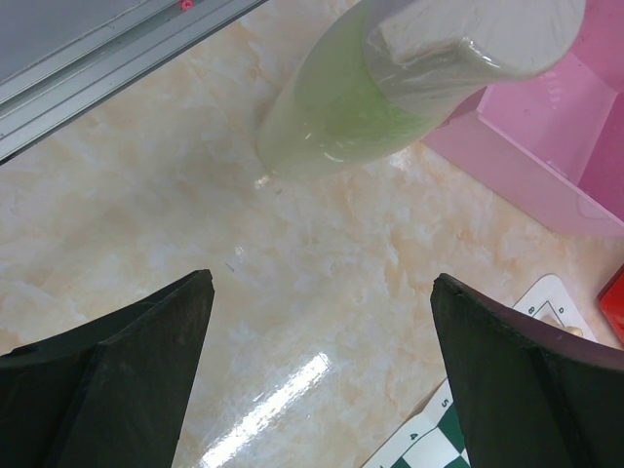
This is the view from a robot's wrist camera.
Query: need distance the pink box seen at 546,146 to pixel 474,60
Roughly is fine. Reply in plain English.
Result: Roughly 11in in a straight line.
